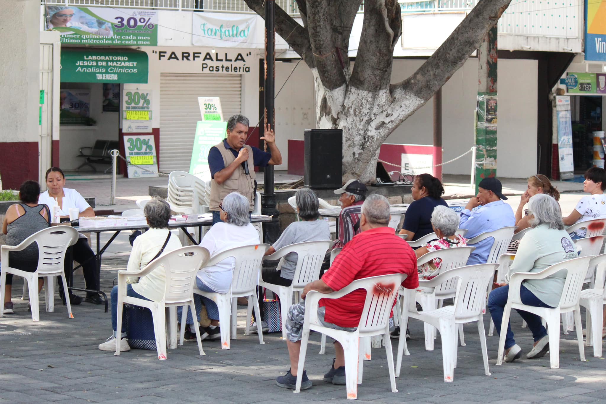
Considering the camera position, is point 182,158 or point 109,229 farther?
point 182,158

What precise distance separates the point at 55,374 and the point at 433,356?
2.98 m

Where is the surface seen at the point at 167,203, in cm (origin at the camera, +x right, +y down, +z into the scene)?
(-107, 1, 1088)

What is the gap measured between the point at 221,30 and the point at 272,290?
2534 centimetres

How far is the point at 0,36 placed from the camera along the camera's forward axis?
1912 cm

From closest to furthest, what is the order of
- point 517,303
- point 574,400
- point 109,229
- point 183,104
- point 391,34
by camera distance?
point 574,400 → point 517,303 → point 109,229 → point 391,34 → point 183,104

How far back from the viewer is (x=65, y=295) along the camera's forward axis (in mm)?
12620

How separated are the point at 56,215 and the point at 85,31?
64.3 ft

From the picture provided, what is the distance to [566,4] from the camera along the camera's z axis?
111 ft

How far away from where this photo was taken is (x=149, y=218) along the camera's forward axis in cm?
1075

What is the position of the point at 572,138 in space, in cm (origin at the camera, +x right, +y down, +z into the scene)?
(780, -184, 4014)

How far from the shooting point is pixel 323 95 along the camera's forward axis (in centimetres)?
2412

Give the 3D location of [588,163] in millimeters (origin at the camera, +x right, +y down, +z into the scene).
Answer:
(8462, -1155, 41189)

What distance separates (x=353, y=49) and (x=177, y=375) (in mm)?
26078

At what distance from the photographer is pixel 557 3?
33525 millimetres

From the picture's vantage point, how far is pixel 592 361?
1042 cm

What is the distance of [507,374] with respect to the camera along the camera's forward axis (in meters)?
9.74

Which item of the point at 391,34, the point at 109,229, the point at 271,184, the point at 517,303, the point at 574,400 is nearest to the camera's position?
the point at 574,400

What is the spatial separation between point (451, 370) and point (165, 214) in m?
2.70

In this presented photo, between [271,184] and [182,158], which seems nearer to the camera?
[271,184]

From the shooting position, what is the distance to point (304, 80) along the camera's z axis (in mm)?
42017

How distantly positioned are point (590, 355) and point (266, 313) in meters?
2.84

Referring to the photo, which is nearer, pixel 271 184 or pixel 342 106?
pixel 271 184
